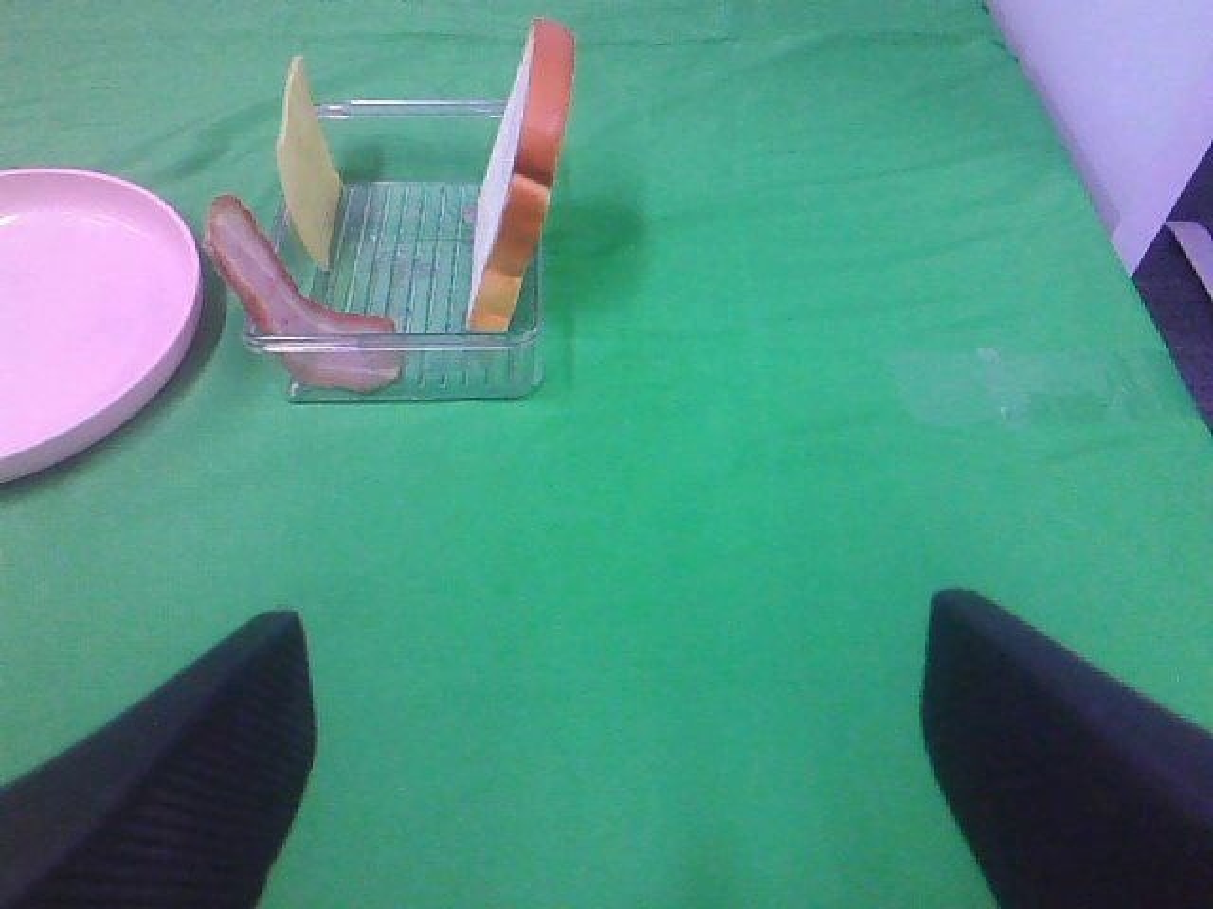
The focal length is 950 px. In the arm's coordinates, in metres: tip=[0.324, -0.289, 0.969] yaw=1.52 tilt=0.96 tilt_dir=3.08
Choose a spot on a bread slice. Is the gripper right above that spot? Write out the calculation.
Bread slice: at (516, 190)
Where the gripper would land: below the picture
Offset right in the picture ≈ -0.031 m
Offset up in the picture ≈ 0.279 m
Picture right, in the arm's axes = (cos(yaw), sin(yaw)) = (cos(1.52), sin(1.52)) = (0.051, 0.999)
Picture up, in the arm's axes = (-sin(yaw), cos(yaw)) = (-0.999, 0.051)
Move = offset right * picture right + offset up * picture up = -0.031 * (0.051, 0.999) + 0.279 * (-0.999, 0.051) = (-0.280, -0.017) m
Target = tip + move = (0.324, -0.289) + (-0.280, -0.017) = (0.044, -0.306) m
Distance to move = sqrt((-0.280)^2 + (-0.017)^2) = 0.281 m
Lined up (within 0.02 m)? 0.281 >= 0.02, so no
